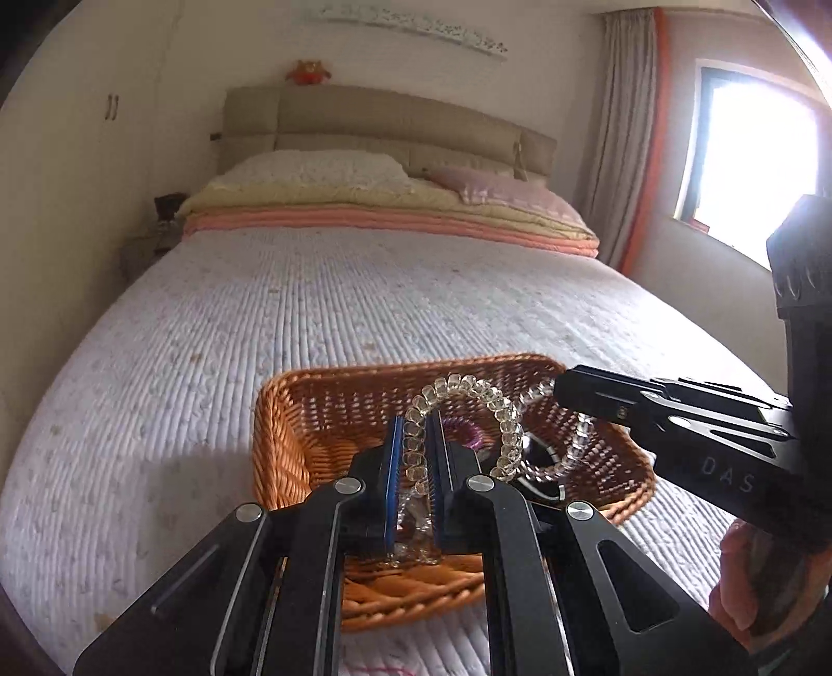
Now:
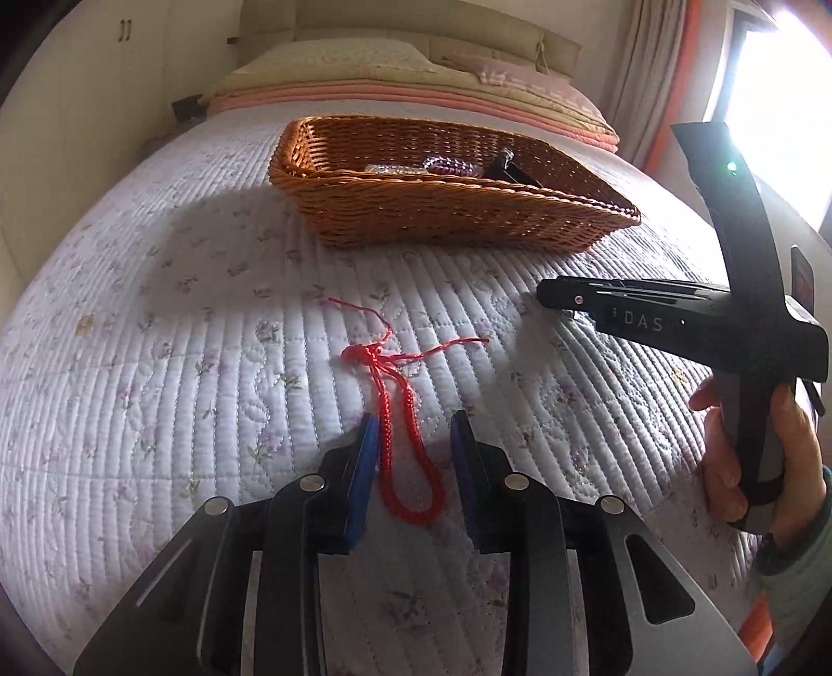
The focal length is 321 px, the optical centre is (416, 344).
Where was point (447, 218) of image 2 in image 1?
hidden
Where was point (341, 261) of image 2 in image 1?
hidden
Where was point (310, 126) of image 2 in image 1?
[283, 390]
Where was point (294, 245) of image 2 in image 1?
hidden
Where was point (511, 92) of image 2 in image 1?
[493, 210]
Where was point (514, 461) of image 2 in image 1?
out of view
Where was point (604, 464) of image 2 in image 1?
out of view
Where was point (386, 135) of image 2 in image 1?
[376, 393]
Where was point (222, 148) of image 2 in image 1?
[189, 330]
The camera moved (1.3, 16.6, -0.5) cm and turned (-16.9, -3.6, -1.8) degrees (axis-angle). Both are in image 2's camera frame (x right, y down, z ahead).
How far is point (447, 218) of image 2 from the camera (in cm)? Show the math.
Same point in image 1: hidden, so can't triangulate
Depth ≈ 18.7 cm
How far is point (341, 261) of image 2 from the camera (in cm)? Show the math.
Same point in image 1: hidden, so can't triangulate
Depth ≈ 19.1 cm
